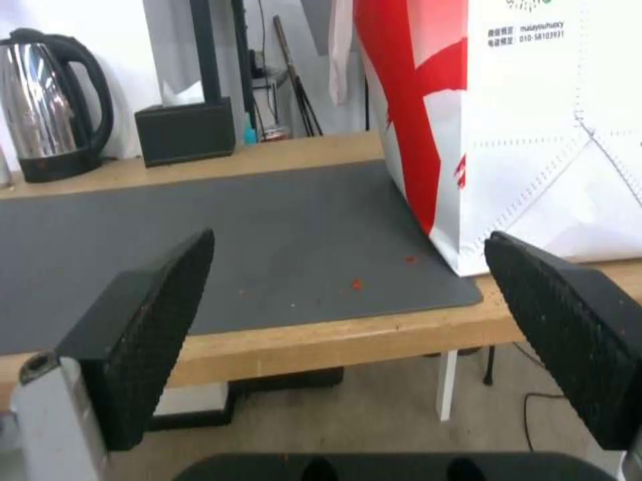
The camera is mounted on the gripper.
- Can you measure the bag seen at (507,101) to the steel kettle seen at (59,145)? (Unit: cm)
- ~86.6 centimeters
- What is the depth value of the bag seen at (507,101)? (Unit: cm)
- ~26.2 centimeters
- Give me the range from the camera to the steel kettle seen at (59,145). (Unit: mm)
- ~708 millimeters
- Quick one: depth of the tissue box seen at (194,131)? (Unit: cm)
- ~73.9 centimeters
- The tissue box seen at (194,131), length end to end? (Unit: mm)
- ~210 millimeters
